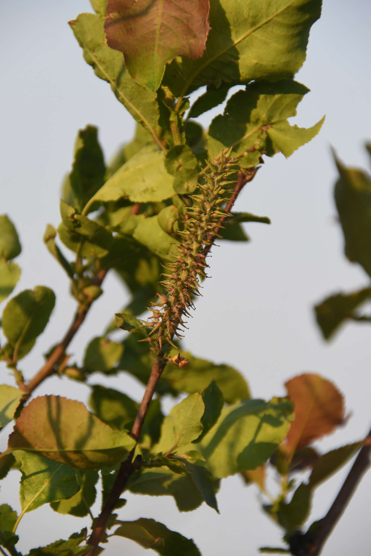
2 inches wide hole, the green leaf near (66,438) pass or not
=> yes
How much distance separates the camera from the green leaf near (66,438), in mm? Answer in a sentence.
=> Along the camera's viewing axis, the green leaf near (66,438) is 211 millimeters out.
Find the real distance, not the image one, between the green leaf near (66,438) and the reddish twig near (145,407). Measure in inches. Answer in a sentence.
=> distance from the green leaf near (66,438) to the reddish twig near (145,407) is roughly 1.0 inches
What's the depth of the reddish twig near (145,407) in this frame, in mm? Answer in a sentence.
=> Relative to the camera, the reddish twig near (145,407) sits at a depth of 217 millimeters.
